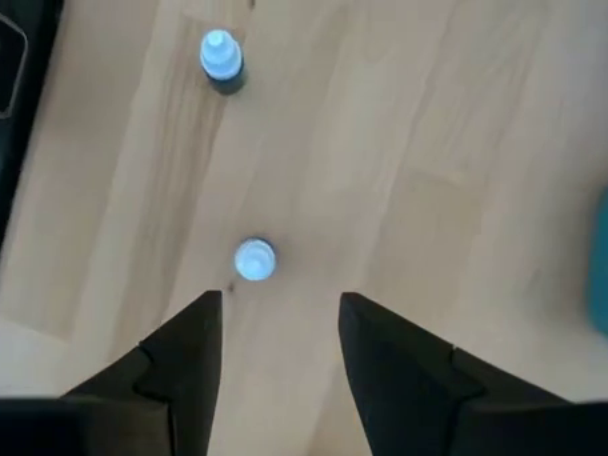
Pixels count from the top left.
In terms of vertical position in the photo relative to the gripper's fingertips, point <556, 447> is further down.
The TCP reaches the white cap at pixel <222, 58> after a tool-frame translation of 2.0 cm to the left, 6.3 cm up and 10.1 cm forward.
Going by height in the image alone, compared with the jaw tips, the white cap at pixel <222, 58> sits higher.
